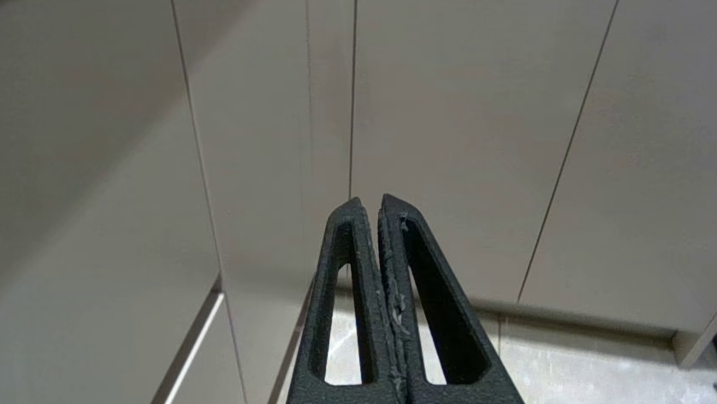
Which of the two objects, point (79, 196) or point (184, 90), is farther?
point (184, 90)

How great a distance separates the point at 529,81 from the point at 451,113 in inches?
4.47

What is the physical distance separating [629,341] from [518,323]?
0.213m

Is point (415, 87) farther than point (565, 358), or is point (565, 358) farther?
point (565, 358)

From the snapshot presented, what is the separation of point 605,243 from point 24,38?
871mm

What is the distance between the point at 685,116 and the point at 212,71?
62.8 centimetres

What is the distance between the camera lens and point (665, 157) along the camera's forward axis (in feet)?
2.650

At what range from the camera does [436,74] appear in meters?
0.796

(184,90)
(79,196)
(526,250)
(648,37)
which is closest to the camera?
(79,196)

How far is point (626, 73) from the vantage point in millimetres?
747

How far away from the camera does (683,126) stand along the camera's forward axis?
776mm

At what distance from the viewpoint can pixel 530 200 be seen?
88.5cm

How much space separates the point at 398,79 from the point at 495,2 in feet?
0.531

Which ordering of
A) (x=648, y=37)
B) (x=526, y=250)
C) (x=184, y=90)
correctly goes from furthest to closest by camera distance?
1. (x=526, y=250)
2. (x=648, y=37)
3. (x=184, y=90)

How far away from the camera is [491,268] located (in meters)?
0.993

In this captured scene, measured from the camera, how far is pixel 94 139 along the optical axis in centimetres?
33.5

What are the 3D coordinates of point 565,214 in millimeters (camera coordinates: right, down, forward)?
(324, 22, 892)

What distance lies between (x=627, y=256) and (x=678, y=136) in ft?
0.743

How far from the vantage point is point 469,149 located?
0.856 m

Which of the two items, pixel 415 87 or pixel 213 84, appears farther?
pixel 415 87

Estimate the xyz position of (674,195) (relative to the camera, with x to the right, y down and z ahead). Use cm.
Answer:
(46.2, -0.7, 84.0)

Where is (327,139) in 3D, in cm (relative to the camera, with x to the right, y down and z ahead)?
(-5.2, -9.6, 87.7)

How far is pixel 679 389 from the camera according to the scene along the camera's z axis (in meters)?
1.016
